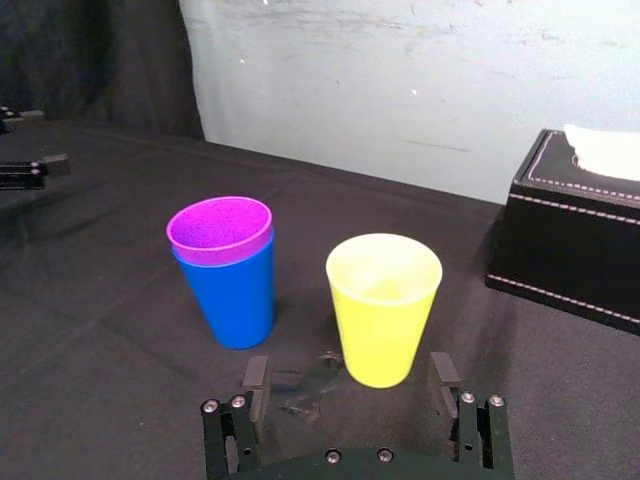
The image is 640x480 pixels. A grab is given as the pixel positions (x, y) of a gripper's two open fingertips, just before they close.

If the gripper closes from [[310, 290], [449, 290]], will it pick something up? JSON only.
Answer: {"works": true}

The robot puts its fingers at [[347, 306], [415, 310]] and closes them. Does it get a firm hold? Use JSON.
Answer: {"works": false, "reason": "too_narrow"}

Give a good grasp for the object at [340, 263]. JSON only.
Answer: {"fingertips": [[311, 298], [453, 309]]}

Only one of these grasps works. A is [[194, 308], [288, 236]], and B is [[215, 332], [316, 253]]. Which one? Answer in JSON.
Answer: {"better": "A", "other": "slips"}

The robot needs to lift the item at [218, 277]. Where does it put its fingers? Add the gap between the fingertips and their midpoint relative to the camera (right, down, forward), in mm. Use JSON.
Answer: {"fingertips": [[161, 273], [291, 246]], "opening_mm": 85, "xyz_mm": [-62, 9, 259]}

